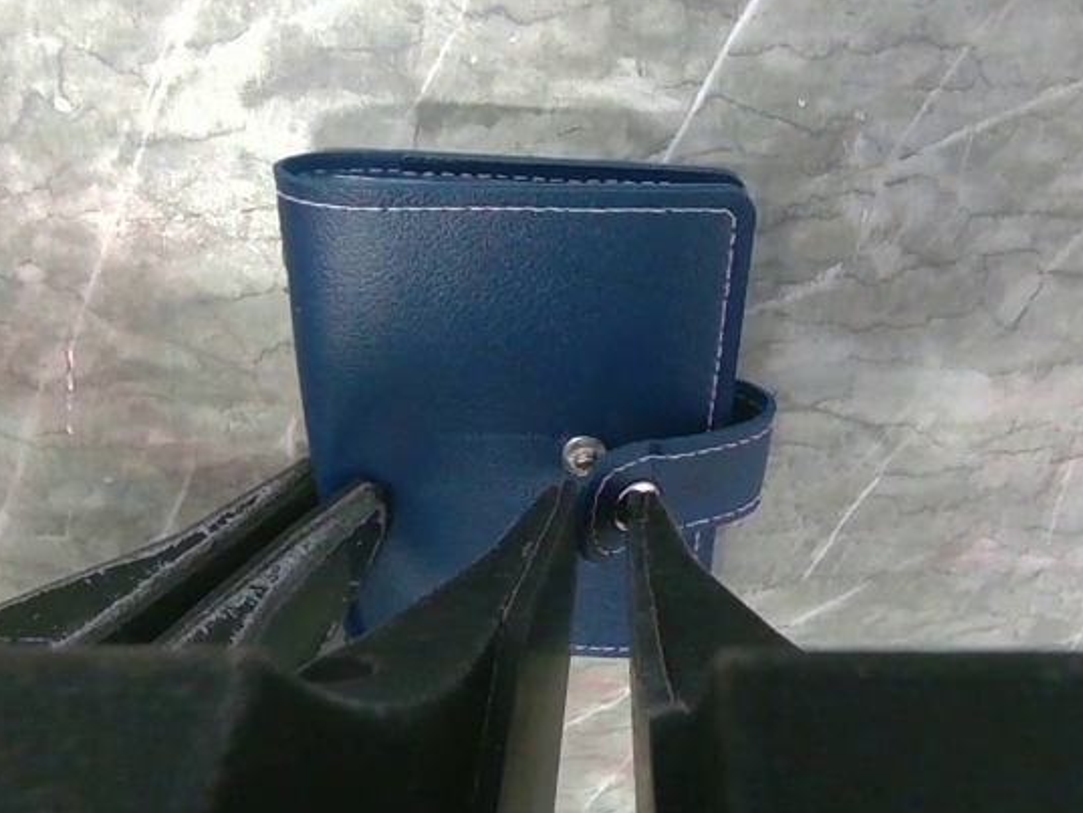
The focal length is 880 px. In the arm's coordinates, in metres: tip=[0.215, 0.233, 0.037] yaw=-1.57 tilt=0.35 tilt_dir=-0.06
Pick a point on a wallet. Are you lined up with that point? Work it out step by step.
Wallet: at (519, 289)
Spot straight below the gripper: (600, 460)
Gap right in the image ~ -0.013 m
Gap up in the image ~ 0.034 m
Image right, in the arm's axes = (cos(yaw), sin(yaw)) = (cos(-1.57), sin(-1.57)) = (0.001, -1.000)
Image up, in the arm's axes = (-sin(yaw), cos(yaw)) = (1.000, 0.001)
Move = gap right * image right + gap up * image up = -0.013 * (0.001, -1.000) + 0.034 * (1.000, 0.001) = (0.034, 0.013) m
Goal = tip + move = (0.215, 0.233) + (0.034, 0.013) = (0.249, 0.246) m
Length of the move = sqrt(0.034**2 + 0.013**2) = 0.036 m
Lined up (within 0.02 m)? 0.036 >= 0.02, so no
